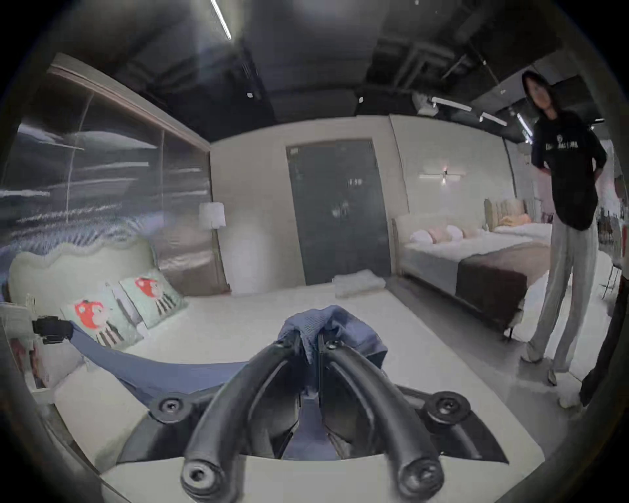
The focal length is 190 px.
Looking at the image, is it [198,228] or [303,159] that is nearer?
[198,228]

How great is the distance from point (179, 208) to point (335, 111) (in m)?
2.755

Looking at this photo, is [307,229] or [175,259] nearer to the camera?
[175,259]

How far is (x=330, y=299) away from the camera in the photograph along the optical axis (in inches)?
41.86

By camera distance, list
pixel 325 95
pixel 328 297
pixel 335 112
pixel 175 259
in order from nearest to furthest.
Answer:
pixel 328 297 < pixel 175 259 < pixel 325 95 < pixel 335 112

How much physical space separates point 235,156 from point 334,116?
6.039ft

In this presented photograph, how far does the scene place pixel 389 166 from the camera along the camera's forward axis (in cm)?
276.0

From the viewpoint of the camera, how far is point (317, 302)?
104.5 centimetres

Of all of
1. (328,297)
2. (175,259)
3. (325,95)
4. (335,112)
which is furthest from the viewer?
(335,112)

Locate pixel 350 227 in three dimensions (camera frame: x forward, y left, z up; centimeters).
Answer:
(290.9, -57.6, 40.4)

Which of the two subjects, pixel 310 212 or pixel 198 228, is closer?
pixel 198 228

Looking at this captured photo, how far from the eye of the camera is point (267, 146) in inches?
107.57

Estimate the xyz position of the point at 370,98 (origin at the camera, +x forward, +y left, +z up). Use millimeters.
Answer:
(2581, -1040, 2876)

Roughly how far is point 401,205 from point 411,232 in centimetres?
52.2

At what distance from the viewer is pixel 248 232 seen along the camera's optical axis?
290.6 centimetres

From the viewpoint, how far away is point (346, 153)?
274.8 cm

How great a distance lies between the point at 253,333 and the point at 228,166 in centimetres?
298.1

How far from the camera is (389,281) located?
2.671 m

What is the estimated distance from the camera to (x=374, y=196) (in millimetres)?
2838

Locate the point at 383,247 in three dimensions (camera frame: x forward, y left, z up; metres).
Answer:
(2.946, -1.135, 0.078)

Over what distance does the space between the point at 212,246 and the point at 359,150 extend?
2.857m

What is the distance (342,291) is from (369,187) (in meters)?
2.296

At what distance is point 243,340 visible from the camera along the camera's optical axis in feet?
2.354
